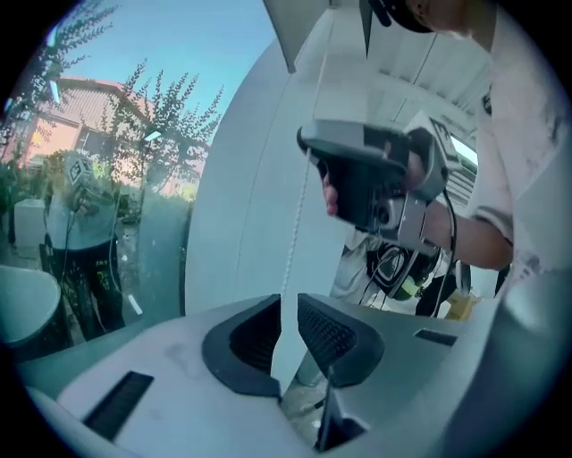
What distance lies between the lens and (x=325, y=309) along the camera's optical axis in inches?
2.74

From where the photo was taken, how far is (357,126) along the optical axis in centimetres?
8.4

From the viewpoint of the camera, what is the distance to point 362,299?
57.9cm

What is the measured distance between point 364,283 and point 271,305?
2.145ft

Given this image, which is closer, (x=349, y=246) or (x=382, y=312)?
(x=382, y=312)

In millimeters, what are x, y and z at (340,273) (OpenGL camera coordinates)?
(244, -205, -576)

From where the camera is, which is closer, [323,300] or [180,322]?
[180,322]

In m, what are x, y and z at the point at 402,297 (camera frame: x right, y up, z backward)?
(0.498, -0.298, -0.440)

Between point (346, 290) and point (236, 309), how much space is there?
0.641m

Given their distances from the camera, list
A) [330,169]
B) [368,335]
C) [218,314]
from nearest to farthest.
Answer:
[368,335] → [218,314] → [330,169]

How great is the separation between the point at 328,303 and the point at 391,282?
1.971 feet

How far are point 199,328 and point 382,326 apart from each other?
0.090m

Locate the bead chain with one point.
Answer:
[293,241]

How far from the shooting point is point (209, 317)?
0.064 metres

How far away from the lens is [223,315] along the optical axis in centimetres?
6.7

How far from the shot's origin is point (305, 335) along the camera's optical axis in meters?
0.087

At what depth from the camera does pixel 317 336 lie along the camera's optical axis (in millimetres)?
72

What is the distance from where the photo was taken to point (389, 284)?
1.557 ft
